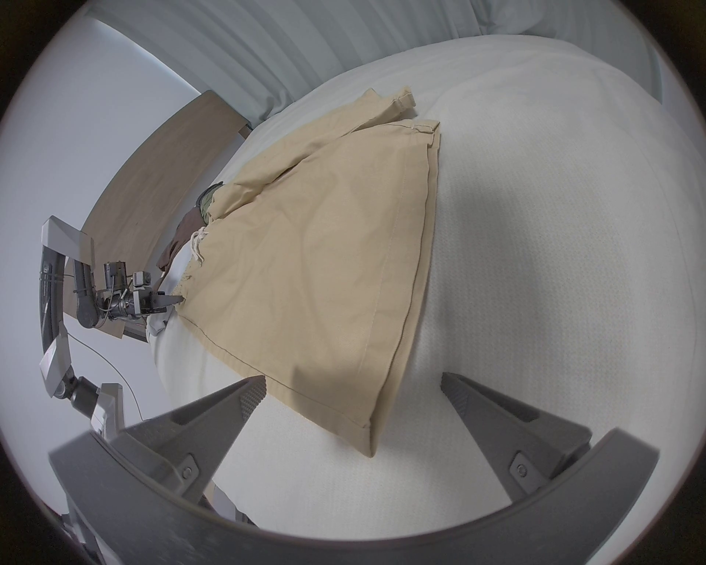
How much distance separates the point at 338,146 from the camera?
16.7 centimetres

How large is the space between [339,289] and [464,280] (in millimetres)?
79

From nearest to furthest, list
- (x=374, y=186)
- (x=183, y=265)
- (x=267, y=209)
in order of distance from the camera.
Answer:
(x=374, y=186) < (x=267, y=209) < (x=183, y=265)

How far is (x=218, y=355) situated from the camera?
174 mm

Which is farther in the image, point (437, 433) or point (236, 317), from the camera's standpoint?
point (236, 317)

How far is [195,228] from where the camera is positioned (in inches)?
16.60

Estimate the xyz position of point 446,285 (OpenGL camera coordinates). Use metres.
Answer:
(0.050, -0.001, -0.095)

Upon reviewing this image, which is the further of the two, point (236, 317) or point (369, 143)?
point (236, 317)

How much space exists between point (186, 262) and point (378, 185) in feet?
1.60

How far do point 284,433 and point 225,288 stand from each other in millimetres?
182

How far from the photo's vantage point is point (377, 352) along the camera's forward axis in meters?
0.10

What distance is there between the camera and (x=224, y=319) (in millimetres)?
192

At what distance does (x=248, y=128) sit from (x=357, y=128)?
1.46 meters

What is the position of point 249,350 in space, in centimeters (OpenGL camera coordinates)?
(-9.4, -6.1, -15.4)

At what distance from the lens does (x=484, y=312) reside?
0.264 feet

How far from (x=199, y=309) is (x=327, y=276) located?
23.5 centimetres

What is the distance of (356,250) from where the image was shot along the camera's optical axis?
5.34 inches

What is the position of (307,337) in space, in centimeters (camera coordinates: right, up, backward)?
(-3.2, -3.8, -13.0)

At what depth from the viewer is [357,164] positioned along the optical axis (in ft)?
0.51

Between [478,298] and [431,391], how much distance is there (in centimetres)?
5.1

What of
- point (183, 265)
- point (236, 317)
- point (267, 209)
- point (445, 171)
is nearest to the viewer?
point (445, 171)

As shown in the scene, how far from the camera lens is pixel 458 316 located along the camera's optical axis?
87mm

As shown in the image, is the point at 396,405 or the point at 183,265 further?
the point at 183,265
